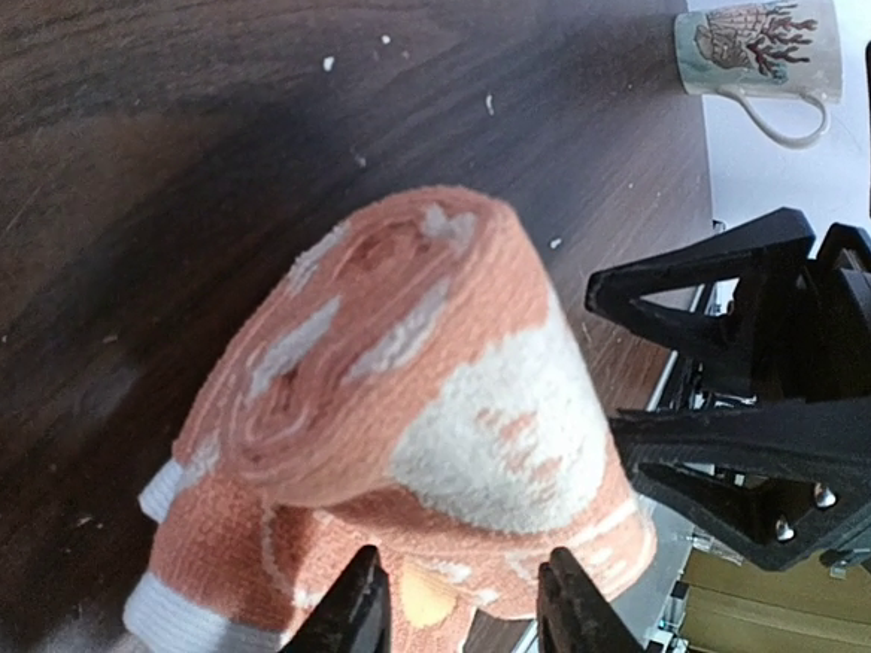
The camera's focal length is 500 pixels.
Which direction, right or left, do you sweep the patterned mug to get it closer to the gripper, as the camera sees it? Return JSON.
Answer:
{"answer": "left"}
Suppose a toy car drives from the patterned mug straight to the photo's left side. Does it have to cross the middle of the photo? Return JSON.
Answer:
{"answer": "yes"}
